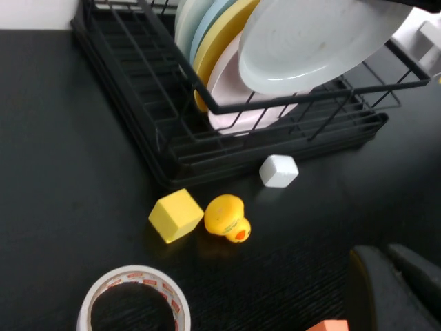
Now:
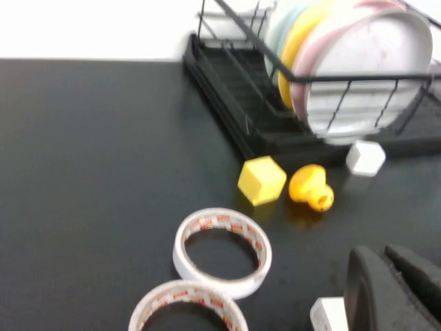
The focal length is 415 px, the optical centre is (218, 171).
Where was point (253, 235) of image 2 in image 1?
[168, 292]
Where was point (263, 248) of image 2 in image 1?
[181, 311]
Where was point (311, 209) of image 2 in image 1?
[228, 241]
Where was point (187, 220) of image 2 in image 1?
[92, 290]
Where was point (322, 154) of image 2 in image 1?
[237, 168]
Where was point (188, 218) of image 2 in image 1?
[94, 288]
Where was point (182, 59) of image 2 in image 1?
[69, 26]
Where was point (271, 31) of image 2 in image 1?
[185, 21]
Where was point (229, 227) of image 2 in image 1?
[141, 282]
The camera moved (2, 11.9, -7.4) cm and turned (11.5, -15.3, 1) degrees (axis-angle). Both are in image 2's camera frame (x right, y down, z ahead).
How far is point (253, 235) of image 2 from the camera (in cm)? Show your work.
Same point in image 1: (168, 292)
Lens distortion: small
Without the rotation = (168, 292) rotated by (-11.5, 15.3, -1) degrees = (283, 391)
Disparity in y = 391 - 235 = 156 px
Pixels from centre = 391 - 171 = 220 px
Depth = (focal length × move down - pixels from centre × move ahead) / disparity = (415 × 11.9 - 220 × (-7.4)) / 156 = (4938.5 - (-1628)) / 156 = 6566.5 / 156 = 42.1 cm
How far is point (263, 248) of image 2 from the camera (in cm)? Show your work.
Same point in image 1: (181, 311)
Lens distortion: small
Without the rotation = (181, 311) rotated by (-11.5, 15.3, -1) degrees = (298, 415)
Disparity in y = 415 - 248 = 167 px
Pixels from centre = 415 - 171 = 244 px
Depth = (focal length × move down - pixels from centre × move ahead) / disparity = (415 × 11.9 - 244 × (-7.4)) / 167 = (4938.5 - (-1805.6)) / 167 = 6744.1 / 167 = 40.4 cm
